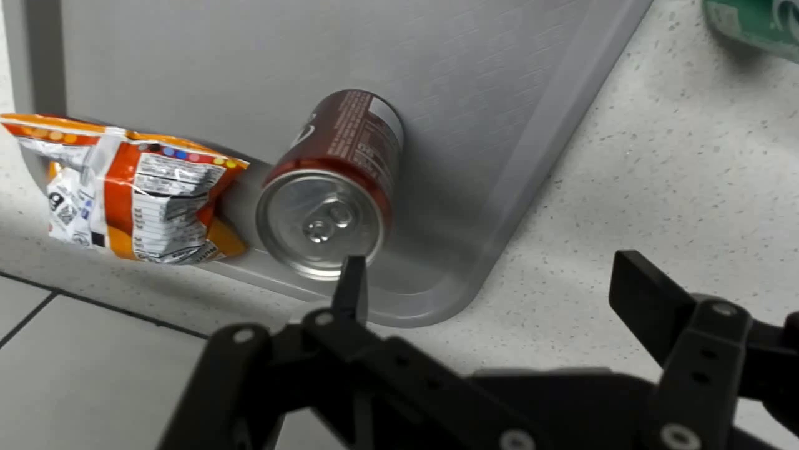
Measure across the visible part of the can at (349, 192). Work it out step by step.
Actual size ≈ 5.2 cm
Edge pixels: (286, 151), (391, 219)
Size in the image = √((391 - 286)² + (219 - 151)²) = 125 px
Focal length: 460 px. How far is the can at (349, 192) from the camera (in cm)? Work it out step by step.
Depth = focal length × actual size / size in the image = 460 × 5.2 / 125 = 19.1 cm
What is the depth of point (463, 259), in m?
0.31
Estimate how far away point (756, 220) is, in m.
0.29
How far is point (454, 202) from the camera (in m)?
0.30
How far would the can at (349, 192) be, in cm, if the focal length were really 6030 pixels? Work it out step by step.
Depth = focal length × actual size / size in the image = 6030 × 5.2 / 125 = 250.8 cm
